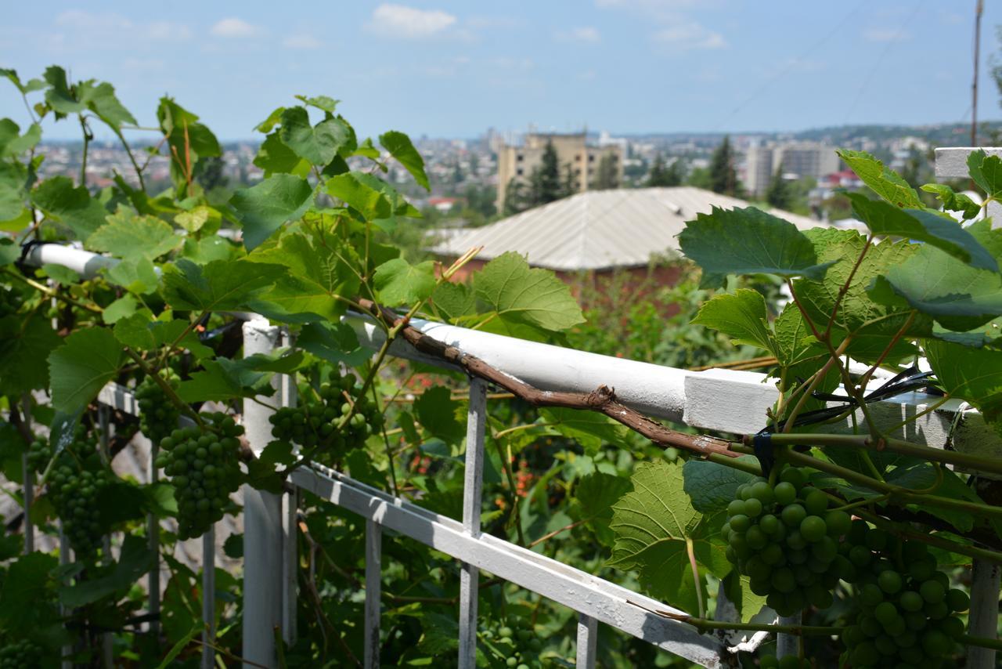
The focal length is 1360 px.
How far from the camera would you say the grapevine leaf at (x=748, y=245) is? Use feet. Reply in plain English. The grapevine leaf at (x=748, y=245) appears at a camera distance of 3.9 ft.
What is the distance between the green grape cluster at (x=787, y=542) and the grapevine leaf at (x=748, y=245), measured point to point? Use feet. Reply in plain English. The vector from the green grape cluster at (x=787, y=542) to the grapevine leaf at (x=748, y=245) has a length of 0.9 ft.
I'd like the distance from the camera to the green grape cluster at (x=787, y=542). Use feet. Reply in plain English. The picture puts the green grape cluster at (x=787, y=542) at a depth of 3.9 ft.
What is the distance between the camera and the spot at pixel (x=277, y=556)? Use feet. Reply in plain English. In camera coordinates, the spot at pixel (x=277, y=556) has a depth of 4.3 ft.
